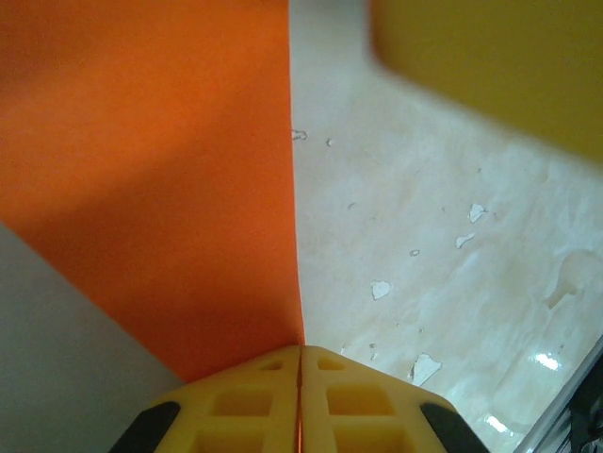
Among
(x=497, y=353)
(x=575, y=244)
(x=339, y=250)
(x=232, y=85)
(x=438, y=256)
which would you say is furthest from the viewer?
(x=575, y=244)

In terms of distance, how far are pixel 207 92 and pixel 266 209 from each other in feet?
0.084

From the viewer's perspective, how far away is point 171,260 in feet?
0.231

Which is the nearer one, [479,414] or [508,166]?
[508,166]

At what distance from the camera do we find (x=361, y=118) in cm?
9.0

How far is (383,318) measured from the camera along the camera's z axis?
110 millimetres

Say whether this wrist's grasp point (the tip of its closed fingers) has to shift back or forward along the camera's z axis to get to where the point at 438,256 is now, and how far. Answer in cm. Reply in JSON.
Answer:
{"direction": "forward", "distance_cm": 2.5}

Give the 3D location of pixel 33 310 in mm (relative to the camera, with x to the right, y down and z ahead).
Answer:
(-43, 13, 61)

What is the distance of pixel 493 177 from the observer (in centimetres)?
12.7

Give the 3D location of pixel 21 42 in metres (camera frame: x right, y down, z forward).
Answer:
(-0.039, -0.026, 0.052)

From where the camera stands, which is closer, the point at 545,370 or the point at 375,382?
the point at 375,382

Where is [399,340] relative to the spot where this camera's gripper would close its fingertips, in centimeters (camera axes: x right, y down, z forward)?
(3.2, 0.0, 2.3)

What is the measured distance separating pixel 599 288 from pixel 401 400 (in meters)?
0.211

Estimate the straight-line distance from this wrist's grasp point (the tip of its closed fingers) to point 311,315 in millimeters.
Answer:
13

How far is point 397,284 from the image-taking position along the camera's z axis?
4.34 inches

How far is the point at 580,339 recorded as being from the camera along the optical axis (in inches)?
8.25

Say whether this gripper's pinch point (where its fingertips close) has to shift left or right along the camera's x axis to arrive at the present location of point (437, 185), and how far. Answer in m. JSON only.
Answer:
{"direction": "right", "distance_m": 0.042}

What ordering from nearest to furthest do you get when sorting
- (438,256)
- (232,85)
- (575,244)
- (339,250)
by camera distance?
1. (232,85)
2. (339,250)
3. (438,256)
4. (575,244)

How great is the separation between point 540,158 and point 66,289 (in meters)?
0.160

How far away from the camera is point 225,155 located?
2.81 inches

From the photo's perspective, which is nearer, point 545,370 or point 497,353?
point 497,353

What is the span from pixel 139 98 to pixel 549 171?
15.5cm

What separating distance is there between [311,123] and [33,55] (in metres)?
0.051

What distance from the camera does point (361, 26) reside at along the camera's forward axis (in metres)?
0.085

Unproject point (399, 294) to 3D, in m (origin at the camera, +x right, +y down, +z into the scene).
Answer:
(0.031, 0.020, 0.112)

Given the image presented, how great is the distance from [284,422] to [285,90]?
2.43 inches

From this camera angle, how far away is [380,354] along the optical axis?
4.44 inches
